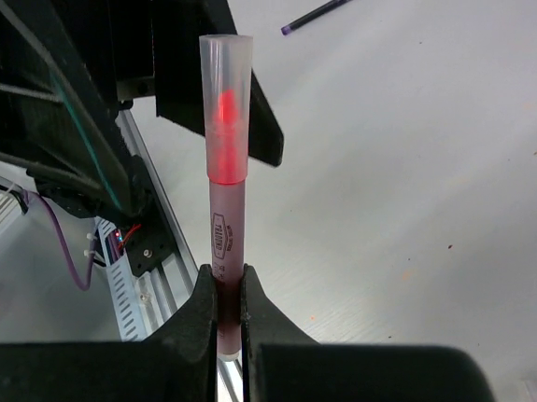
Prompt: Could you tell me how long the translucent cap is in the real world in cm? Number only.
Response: 4

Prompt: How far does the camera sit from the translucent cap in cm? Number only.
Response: 9

